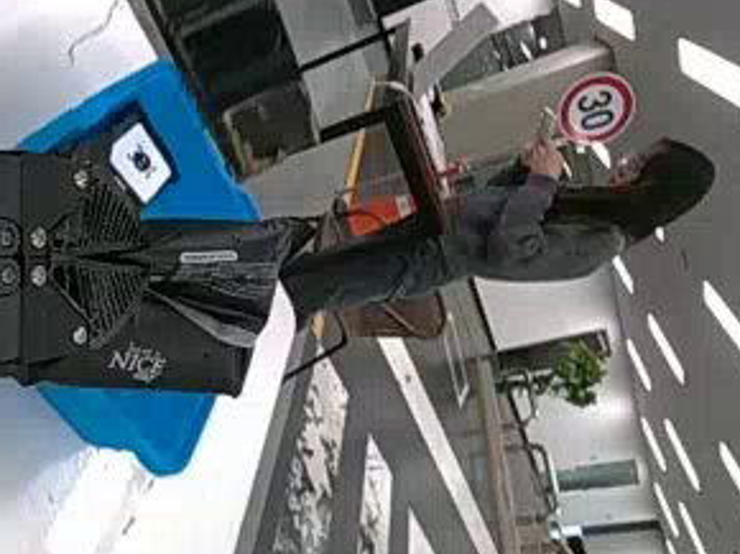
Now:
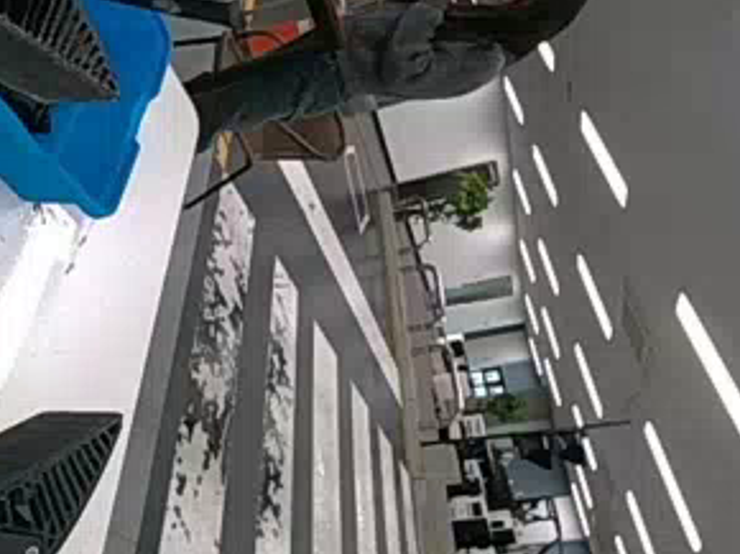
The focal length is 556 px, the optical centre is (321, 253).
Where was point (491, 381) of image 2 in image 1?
out of view
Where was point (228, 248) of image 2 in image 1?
[319, 426]
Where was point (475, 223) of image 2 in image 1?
[588, 399]
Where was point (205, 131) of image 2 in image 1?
[303, 310]
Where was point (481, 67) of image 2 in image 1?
[597, 250]
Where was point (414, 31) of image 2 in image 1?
[522, 215]
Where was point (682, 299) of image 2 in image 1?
out of view
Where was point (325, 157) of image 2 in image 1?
[424, 335]
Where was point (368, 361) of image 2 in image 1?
out of view
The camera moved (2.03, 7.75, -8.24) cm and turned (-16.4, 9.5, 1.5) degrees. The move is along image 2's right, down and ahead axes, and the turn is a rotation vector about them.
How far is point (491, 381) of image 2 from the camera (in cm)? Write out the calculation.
Match in image 1: out of view, so can't triangulate
Depth ~ 819.4 cm
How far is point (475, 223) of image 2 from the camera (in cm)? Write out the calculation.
Match in image 1: (588, 399)
Lens distortion: small
Corrected for the turn = (588, 399) rotated by (16.4, -9.5, -1.5) degrees = (477, 227)
Parallax in y = 227 - 223 = 4 px, too small to triangulate
Depth ~ 842.5 cm
